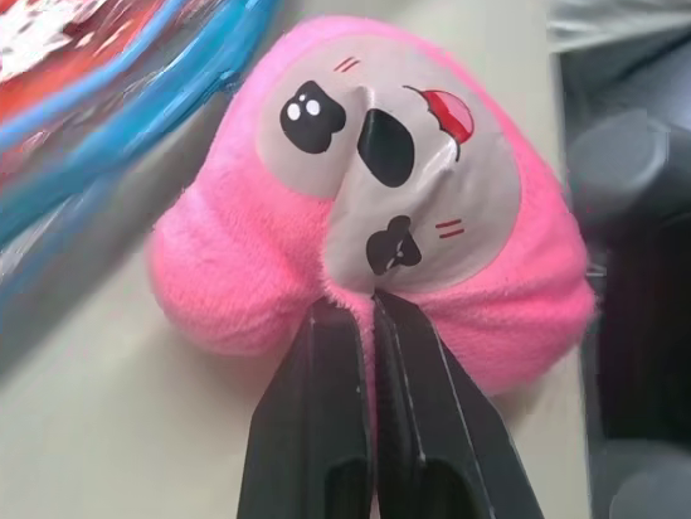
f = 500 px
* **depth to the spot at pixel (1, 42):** 147 millimeters
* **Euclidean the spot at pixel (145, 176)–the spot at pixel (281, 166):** 80 millimeters
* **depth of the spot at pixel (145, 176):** 155 millimeters
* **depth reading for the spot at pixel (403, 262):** 96 millimeters
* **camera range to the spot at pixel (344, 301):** 89 millimeters
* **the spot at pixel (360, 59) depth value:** 99 millimeters
